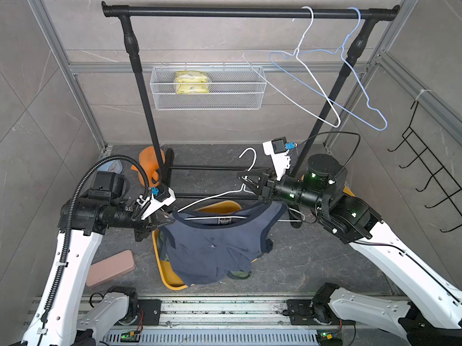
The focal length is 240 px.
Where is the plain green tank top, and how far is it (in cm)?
(240, 274), 76.5 cm
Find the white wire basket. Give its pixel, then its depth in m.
(185, 87), 0.879 m
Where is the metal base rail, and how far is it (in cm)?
(183, 322), 74.6 cm
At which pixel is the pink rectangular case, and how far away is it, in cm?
(99, 271), 84.4 cm
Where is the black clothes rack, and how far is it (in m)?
(356, 47), 0.577 m
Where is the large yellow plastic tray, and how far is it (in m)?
(171, 279), 0.815 m
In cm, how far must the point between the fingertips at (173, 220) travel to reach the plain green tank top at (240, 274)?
31.4
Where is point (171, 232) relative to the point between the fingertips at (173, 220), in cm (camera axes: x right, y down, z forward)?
-0.7, 3.8, 2.2
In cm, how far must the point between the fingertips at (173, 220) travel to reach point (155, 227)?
9.3
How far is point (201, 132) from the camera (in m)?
1.197
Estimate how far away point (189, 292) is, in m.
0.795
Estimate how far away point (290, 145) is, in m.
0.512
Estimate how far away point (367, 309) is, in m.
0.554
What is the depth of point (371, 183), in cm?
98.6
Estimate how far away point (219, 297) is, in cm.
79.5
